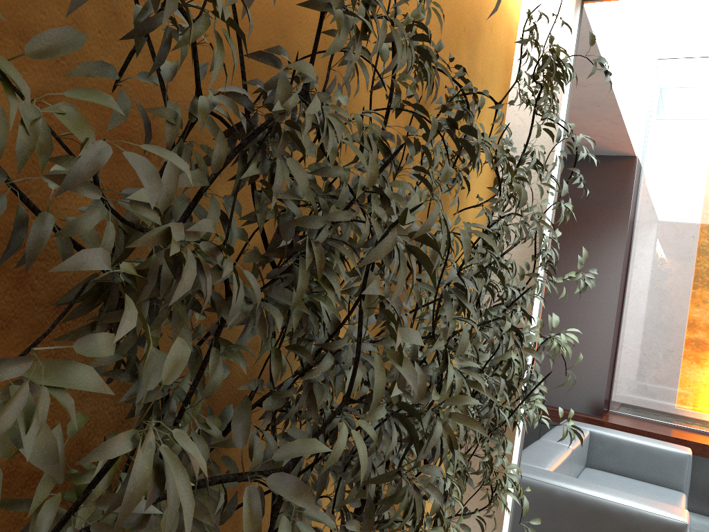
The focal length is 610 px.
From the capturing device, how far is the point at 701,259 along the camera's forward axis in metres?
5.68

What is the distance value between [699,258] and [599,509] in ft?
11.8

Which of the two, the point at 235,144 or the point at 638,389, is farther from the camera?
the point at 638,389

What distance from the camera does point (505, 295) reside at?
226 cm

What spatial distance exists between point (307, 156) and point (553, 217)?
84.1 inches

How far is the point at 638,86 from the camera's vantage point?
202 inches

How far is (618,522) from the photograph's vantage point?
116 inches

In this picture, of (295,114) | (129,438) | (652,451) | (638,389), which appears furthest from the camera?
(638,389)

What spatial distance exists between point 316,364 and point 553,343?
1.60 metres

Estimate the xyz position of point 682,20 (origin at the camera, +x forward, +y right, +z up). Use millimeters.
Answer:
(5082, 2714, 2032)

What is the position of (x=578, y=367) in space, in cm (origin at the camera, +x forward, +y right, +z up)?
(567, 207, -94)

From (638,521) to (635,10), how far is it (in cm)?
353

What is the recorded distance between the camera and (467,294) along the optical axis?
1186 mm

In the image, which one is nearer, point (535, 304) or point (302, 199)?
point (302, 199)

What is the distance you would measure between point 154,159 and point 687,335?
5.78 m

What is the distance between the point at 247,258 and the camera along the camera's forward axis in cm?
98

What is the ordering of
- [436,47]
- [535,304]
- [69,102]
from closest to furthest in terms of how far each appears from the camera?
1. [69,102]
2. [436,47]
3. [535,304]

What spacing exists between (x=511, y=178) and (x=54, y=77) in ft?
4.82

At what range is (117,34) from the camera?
1.03m

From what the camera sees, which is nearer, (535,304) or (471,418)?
(471,418)

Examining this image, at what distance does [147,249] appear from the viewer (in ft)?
3.73

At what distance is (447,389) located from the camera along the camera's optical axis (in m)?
1.17

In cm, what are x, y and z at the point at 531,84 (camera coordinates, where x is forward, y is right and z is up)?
(287, 83, 85)
